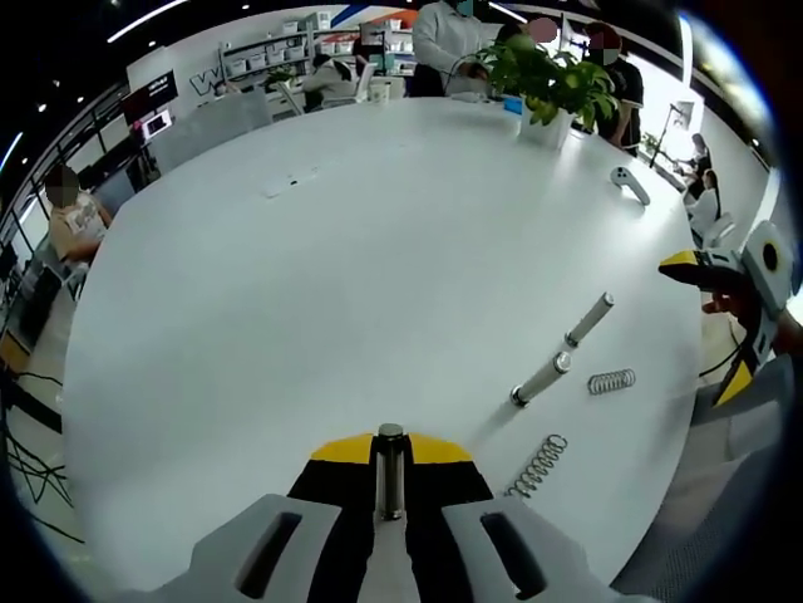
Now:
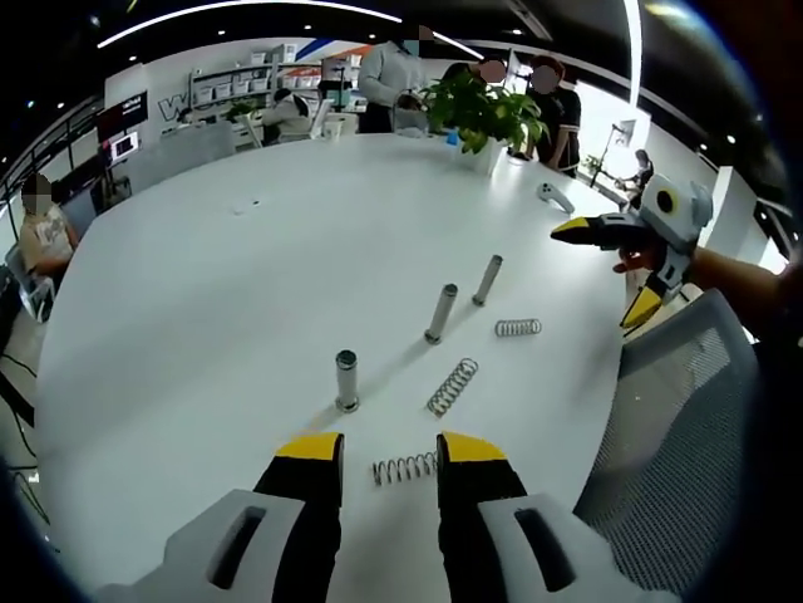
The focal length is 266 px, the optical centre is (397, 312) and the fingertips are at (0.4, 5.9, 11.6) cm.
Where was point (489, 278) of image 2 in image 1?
[593, 320]
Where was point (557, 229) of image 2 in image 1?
[664, 260]
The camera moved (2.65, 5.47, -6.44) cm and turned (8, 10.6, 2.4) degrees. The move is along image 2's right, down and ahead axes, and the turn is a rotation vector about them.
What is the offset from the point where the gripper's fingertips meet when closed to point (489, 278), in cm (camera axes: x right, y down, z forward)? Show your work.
Match in image 1: (593, 320)
Lens distortion: noticeable, but triangulation still works here
Without the rotation = (593, 320) rotated by (-8, -10.6, -2.4) degrees = (528, 348)
Disparity in y = 348 - 278 = 70 px
Pixels from centre = 348 - 312 = 36 px
Depth = (focal length * move down - pixels from centre * move ahead) / disparity = (266 * 5.47 - 36 * (-6.44)) / 70 = (1455.02 - (-231.84)) / 70 = 1686.86 / 70 = 24.1 cm
Right of the camera: about 8.9 cm
Down from the camera: about -3.2 cm
Offset = (right, down, depth) - fingertips = (8.9, -3.2, 24.1) - (0.4, 5.9, 11.6) = (8.5, -9.1, 12.5) cm
If I closed now, would that point be between the fingertips? no
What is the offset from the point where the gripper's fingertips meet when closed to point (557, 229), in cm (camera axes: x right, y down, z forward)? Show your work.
Match in image 1: (664, 260)
Lens distortion: too large to triangulate
Estimated depth: about 24.3 cm
Right of the camera: about 17.7 cm
Down from the camera: about -9.1 cm
Offset = (right, down, depth) - fingertips = (17.7, -9.1, 24.3) - (0.4, 5.9, 11.6) = (17.3, -15.0, 12.7) cm
If I closed now, would that point be between the fingertips? no
